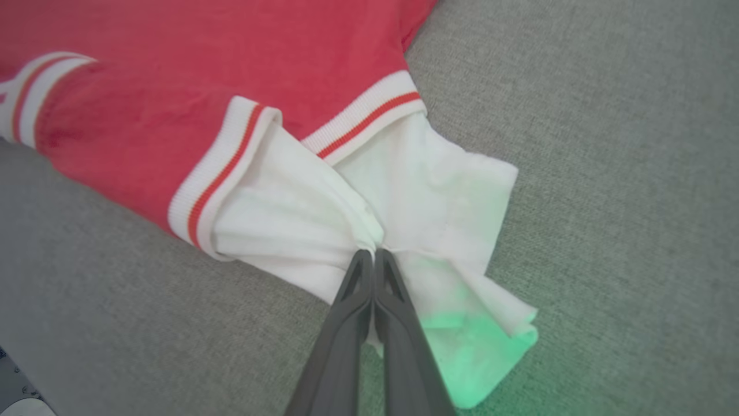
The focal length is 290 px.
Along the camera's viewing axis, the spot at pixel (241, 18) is 5.6 in out.
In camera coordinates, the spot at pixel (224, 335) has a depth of 4.3 in.
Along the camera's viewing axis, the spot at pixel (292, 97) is 5.0 in out.
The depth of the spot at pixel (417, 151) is 4.5 in.
